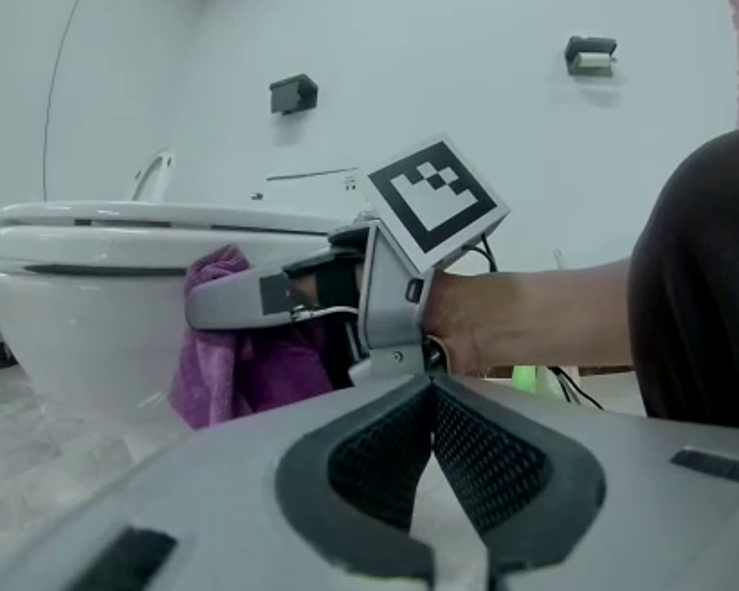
How far from the camera would you say the purple cloth at [242, 361] is (cm)? Roughly is fine. Say it as you would aloud.

sixteen centimetres

is the spot at pixel [291, 359] nearer to camera compared to the spot at pixel [345, 195]

yes

Need to know if the spot at pixel [465, 107] is further from the camera than the spot at pixel [462, 233].

yes

Tell me the distance between the camera and the spot at pixel [478, 370]. In cm, please. Roughly is fine. Say it as you would aloud.

sixteen centimetres

does the camera sit more than 250 centimetres from the spot at pixel [186, 190]

no

